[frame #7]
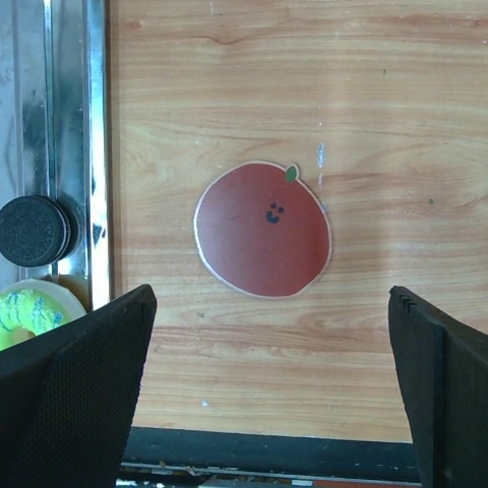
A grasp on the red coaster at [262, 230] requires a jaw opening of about 0.081 metres.
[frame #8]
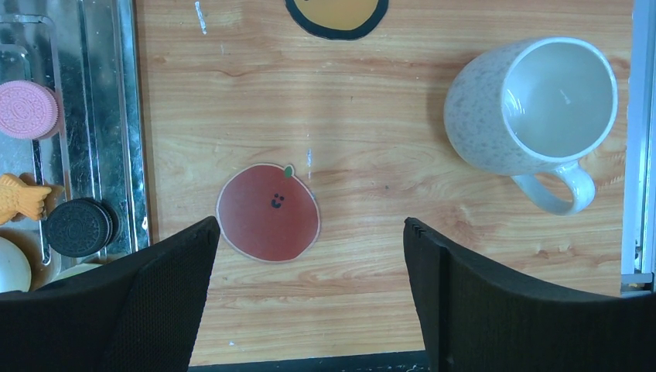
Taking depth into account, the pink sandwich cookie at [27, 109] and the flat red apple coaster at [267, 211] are 0.201 metres apart.
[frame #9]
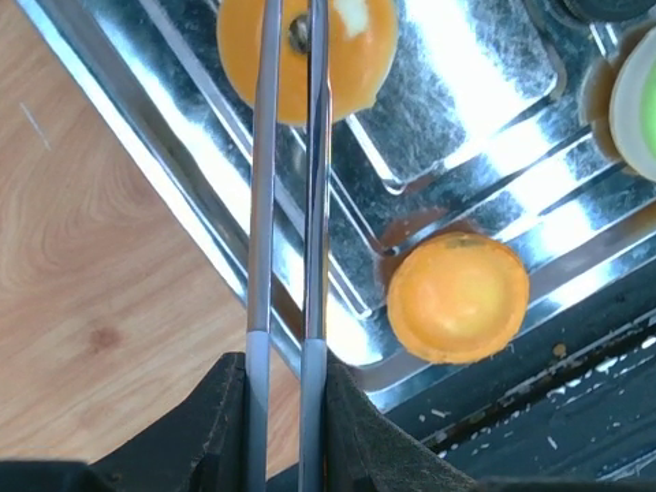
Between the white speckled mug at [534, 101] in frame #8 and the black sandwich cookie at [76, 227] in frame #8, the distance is 0.380 metres.
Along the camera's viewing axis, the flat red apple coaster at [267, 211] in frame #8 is 0.283 metres out.
